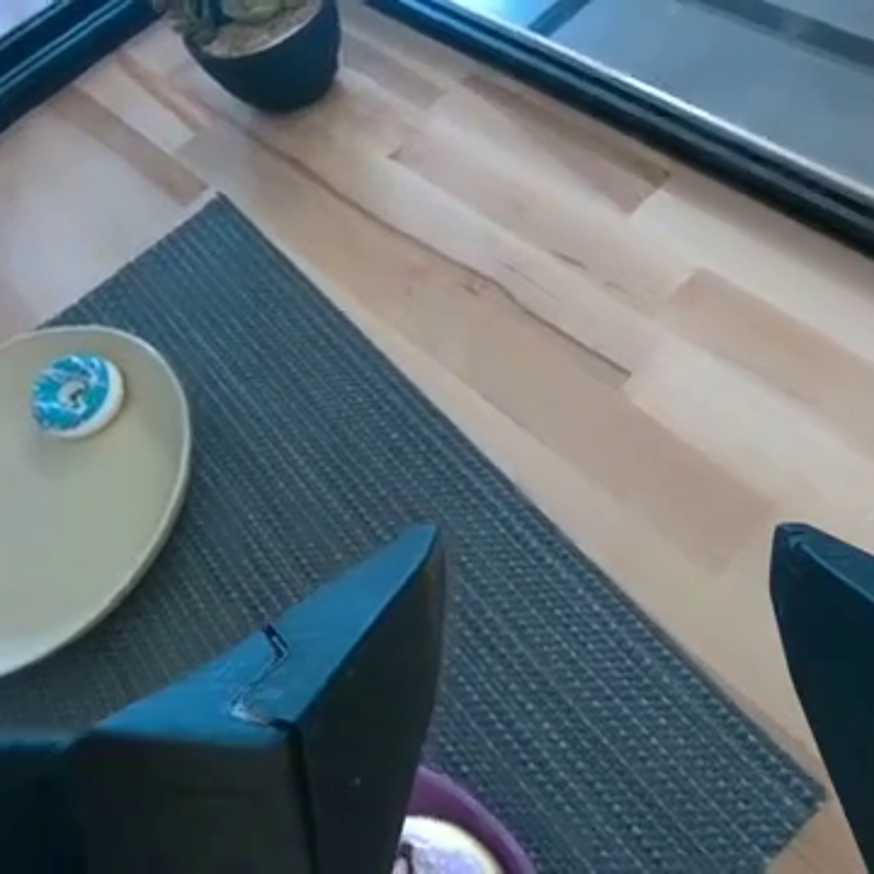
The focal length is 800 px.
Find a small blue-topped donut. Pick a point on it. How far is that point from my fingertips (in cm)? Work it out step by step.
Where the fingertips would meet: at (625, 573), depth ~ 10.9 cm
Small blue-topped donut: at (76, 392), depth ~ 42.6 cm
Forward = object depth - fingertip depth = 42.6 - 10.9 = 31.7 cm
Right of the fingertips ~ -26.5 cm
Down from the fingertips ~ -4.3 cm
Distance = sqrt(forward**2 + right**2 + down**2) = sqrt(31.7**2 + (-26.5)**2 + (-4.3)**2) = 41.5 cm
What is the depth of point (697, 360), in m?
0.397
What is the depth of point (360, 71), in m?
0.551
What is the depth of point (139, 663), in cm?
36.9
